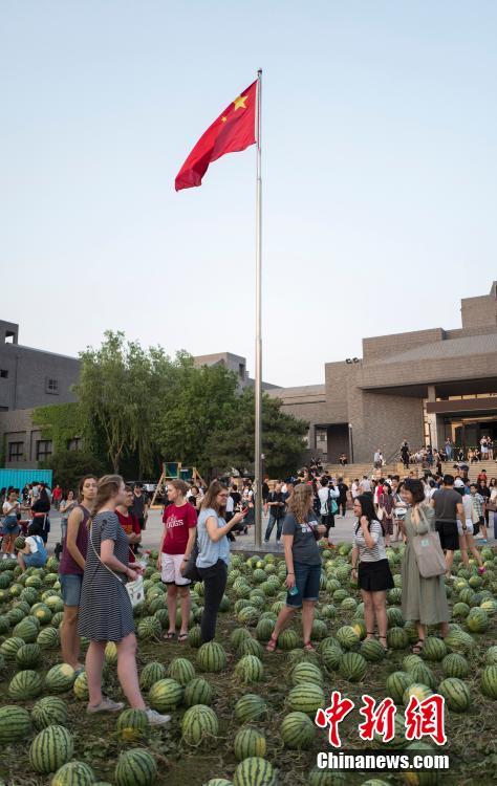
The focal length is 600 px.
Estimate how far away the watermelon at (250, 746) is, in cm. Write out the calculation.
Endpoints: (243, 727), (243, 760)
Physical size ≈ 23.2 cm
Apparent size = 760 − 727 = 33 px
Depth = focal length × physical size ÷ apparent size = 600 × 23.2 ÷ 33 = 421.8 cm
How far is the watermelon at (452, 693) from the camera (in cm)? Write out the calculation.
Endpoints: (454, 677), (454, 712)
Physical size ≈ 29.8 cm
Apparent size = 712 − 677 = 35 px
Depth = focal length × physical size ÷ apparent size = 600 × 29.8 ÷ 35 = 510.9 cm
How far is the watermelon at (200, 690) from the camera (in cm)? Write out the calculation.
Endpoints: (198, 677), (198, 704)
Physical size ≈ 24.4 cm
Apparent size = 704 − 677 = 27 px
Depth = focal length × physical size ÷ apparent size = 600 × 24.4 ÷ 27 = 542.2 cm
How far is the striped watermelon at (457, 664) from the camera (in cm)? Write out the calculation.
Endpoints: (441, 666), (469, 666)
Physical size ≈ 27.4 cm
Apparent size = 469 − 441 = 28 px
Depth = focal length × physical size ÷ apparent size = 600 × 27.4 ÷ 28 = 587.1 cm
